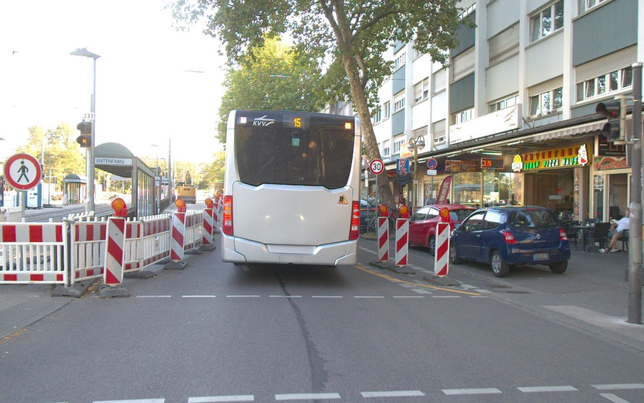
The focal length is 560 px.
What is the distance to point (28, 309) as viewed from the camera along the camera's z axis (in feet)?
25.8

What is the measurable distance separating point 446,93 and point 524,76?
7.47 m

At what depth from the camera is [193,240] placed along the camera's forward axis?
15.0 m

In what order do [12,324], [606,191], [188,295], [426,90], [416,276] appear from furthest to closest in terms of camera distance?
1. [426,90]
2. [606,191]
3. [416,276]
4. [188,295]
5. [12,324]

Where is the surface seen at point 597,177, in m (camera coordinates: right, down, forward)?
(8.87, -0.75, 17.88)

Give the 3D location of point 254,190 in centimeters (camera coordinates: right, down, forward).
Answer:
(-117, -18, 967)

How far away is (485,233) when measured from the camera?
503 inches

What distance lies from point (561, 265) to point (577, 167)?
7.99 m

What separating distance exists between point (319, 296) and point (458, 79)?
2159cm

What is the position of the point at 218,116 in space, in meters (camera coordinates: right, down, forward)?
(-11.53, -9.07, 62.42)

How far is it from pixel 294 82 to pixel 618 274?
46.2m

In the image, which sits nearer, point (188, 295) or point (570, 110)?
point (188, 295)

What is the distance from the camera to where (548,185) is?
2612cm

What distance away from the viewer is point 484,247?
12914 millimetres

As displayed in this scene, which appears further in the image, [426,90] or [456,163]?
[426,90]

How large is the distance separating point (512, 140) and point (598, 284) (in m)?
9.08

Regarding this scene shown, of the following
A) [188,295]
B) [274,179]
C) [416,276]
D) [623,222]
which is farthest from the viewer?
[623,222]

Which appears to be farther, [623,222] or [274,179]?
[623,222]

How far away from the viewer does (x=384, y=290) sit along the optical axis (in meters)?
10.0

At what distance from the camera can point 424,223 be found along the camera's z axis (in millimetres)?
17101

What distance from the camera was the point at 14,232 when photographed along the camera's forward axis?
8.60 m

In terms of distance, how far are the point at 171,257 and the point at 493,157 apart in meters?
15.2

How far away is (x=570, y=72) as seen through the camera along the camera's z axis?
1885 centimetres
